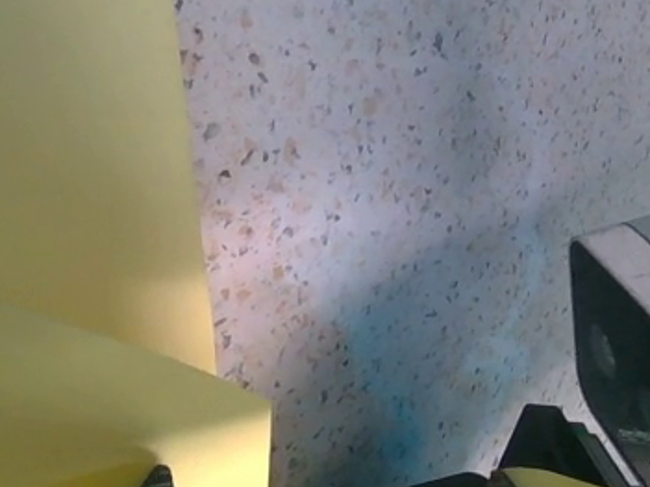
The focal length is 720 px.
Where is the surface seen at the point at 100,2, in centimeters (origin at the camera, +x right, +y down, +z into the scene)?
(-3.1, -3.3, 9.8)

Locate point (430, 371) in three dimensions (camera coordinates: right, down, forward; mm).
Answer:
(28, 34, 195)

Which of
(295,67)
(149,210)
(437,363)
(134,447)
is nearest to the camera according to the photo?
(134,447)

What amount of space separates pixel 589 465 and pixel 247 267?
3.39 inches

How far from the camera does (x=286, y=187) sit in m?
0.137

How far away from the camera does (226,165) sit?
12.5cm

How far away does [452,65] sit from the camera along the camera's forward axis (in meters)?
0.170

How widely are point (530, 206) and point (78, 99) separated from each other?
15.5cm

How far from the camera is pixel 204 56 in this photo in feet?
0.380

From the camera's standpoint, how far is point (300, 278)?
14.6cm

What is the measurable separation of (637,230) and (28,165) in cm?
10.6

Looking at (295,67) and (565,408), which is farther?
(565,408)

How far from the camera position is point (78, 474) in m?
0.088

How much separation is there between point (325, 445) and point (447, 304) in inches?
2.07

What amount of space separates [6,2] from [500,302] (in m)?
0.167

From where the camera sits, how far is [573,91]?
0.225 m

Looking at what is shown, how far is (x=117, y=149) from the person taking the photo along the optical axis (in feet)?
0.343

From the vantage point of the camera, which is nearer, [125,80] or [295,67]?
[125,80]

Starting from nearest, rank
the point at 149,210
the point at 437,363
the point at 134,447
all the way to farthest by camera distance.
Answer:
the point at 134,447
the point at 149,210
the point at 437,363

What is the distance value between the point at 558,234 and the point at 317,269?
121 millimetres

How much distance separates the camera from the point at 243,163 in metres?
0.128

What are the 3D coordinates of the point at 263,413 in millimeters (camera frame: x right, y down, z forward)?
(-8, 23, 99)

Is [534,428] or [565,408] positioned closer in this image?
[534,428]
